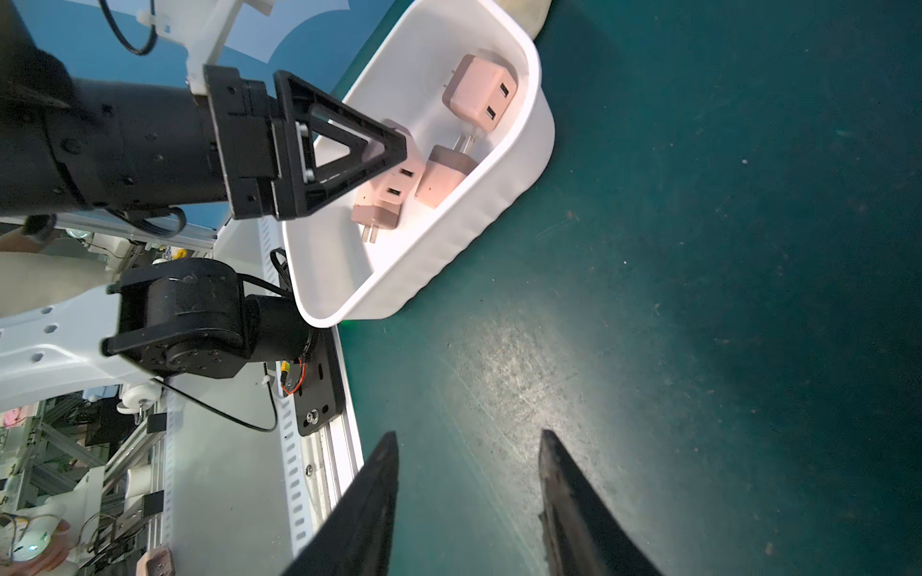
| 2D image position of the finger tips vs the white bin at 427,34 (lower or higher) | Lower. |
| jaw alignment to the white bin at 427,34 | 3.2 cm left, then 13.0 cm up. |
